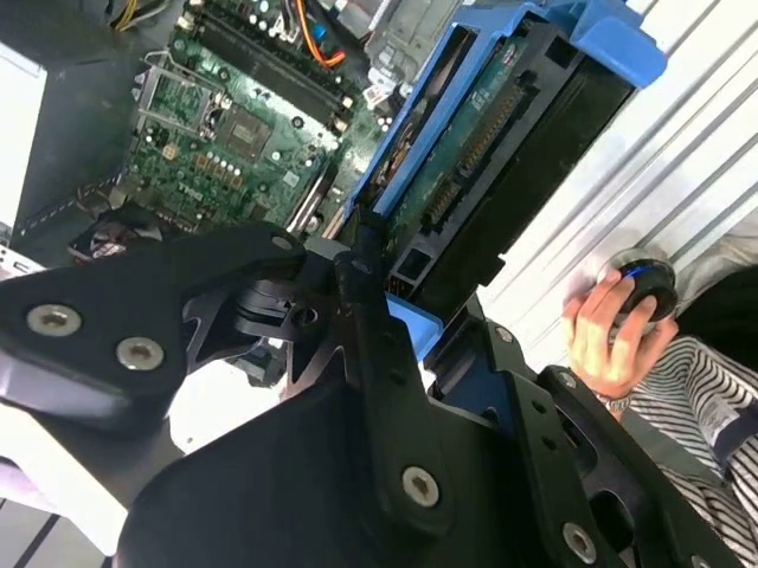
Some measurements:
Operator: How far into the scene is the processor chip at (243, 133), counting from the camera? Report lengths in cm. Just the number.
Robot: 43.7
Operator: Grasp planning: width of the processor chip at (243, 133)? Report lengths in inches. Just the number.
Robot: 1.7
